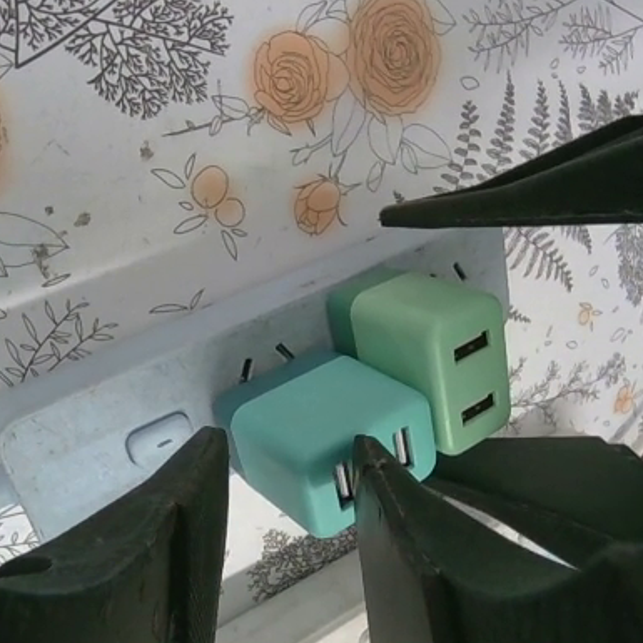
After the wrist spins the camera half a turn around its viewing axis, where would the socket be relative to the teal plug at (298, 420): left or right?
a. left
b. right
b.
Suppose the light green plug at (423, 354) gets towed away from the socket. Which side of the light green plug at (423, 354) is at the front, left or right?
a. left
b. right
b.
Horizontally in the camera view, the space between the teal plug at (298, 420) and the light green plug at (423, 354) lies on which side of the teal plug at (298, 420), right or left?
a. left
b. right
b.
